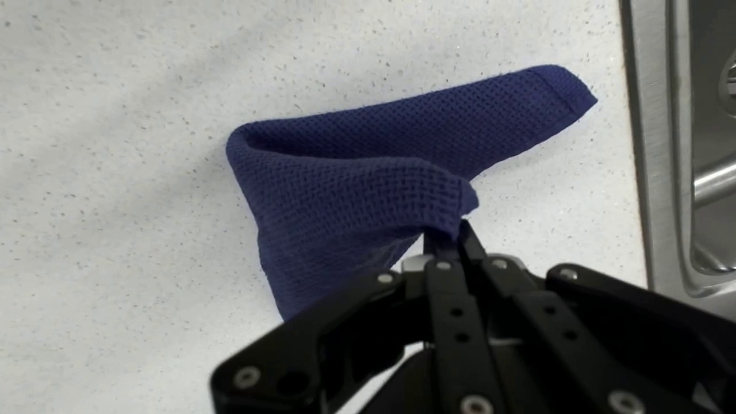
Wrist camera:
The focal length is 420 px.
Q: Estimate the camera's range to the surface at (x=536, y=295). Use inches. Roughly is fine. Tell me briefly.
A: 4 in, roughly.
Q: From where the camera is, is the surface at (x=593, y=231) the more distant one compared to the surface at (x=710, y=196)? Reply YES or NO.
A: NO
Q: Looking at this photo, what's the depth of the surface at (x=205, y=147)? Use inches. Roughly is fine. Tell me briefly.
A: Close to 12 in.
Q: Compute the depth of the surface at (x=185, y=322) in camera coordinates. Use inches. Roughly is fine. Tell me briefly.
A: That's 15 in.
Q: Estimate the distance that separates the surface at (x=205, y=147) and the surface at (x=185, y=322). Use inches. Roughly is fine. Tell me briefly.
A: They're about 7 in apart.
